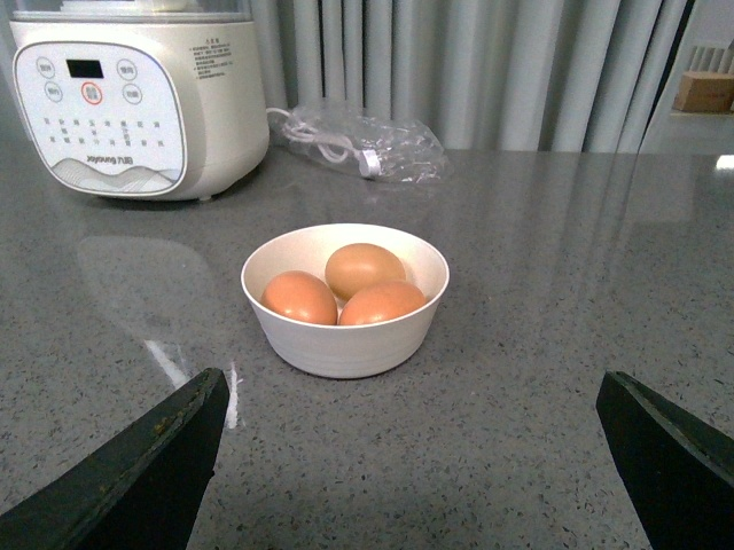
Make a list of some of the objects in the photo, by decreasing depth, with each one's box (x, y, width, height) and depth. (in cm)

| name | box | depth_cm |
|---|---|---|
| clear plastic bag | [268, 100, 183, 83] | 57.4 |
| white power cord | [266, 108, 115, 70] | 57.2 |
| white rice cooker | [10, 0, 258, 201] | 38.5 |
| brown egg | [325, 243, 81, 58] | 28.3 |
| brown egg | [260, 270, 77, 55] | 24.8 |
| brown egg | [338, 281, 89, 44] | 24.1 |
| white bowl | [241, 223, 209, 155] | 22.9 |

